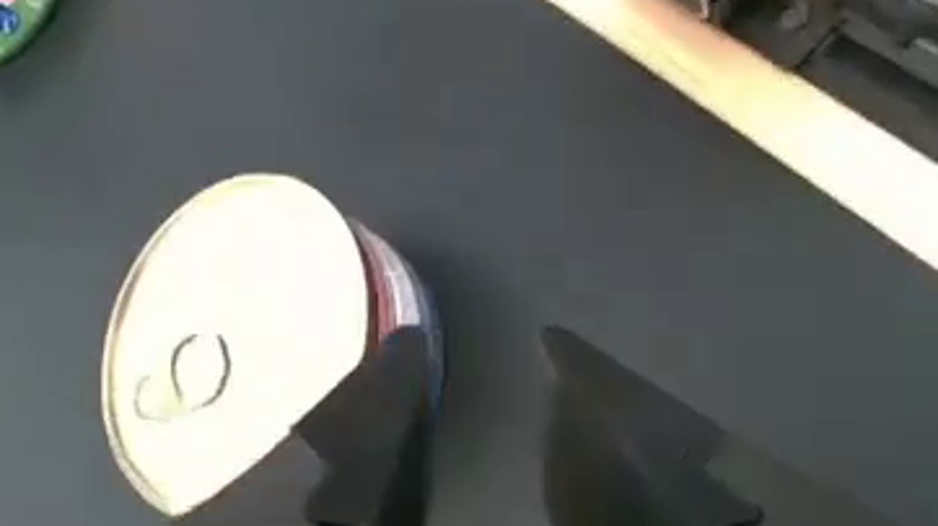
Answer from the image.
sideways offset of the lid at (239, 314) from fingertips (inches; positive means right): -2
